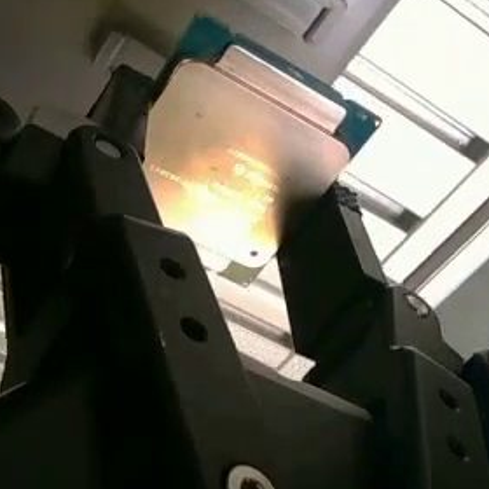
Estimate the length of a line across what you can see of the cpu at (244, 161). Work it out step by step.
Real size ≈ 3.7 cm
Endpoints: (150, 100), (300, 197)
Apparent size = √((300 − 150)² + (197 − 100)²) = 179 px
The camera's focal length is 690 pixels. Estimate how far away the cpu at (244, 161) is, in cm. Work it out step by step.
Depth = focal length × real size ÷ apparent size = 690 × 3.7 ÷ 179 = 14.3 cm
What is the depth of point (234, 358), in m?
0.078
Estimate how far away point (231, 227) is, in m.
0.147
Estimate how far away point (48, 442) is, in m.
0.068
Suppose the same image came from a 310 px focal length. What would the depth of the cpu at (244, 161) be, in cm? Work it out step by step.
Depth = focal length × real size ÷ apparent size = 310 × 3.7 ÷ 179 = 6.4 cm
